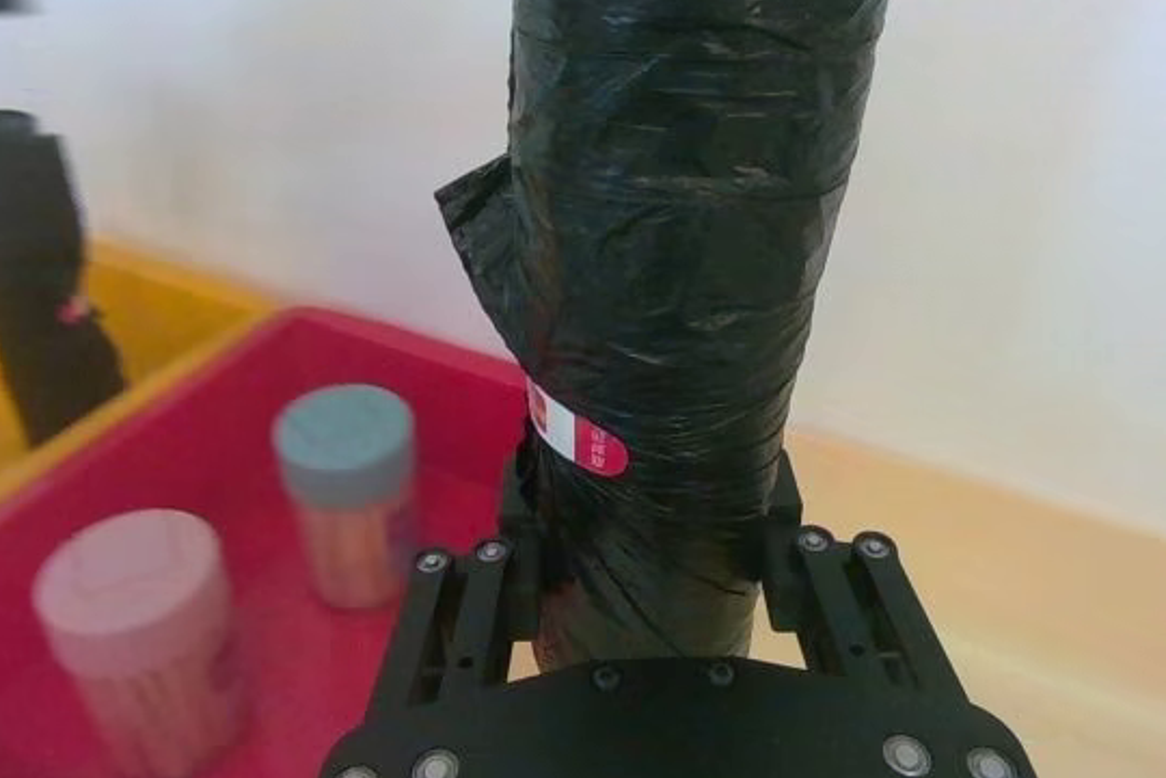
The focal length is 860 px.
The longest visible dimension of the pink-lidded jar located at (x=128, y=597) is 88 millimetres.
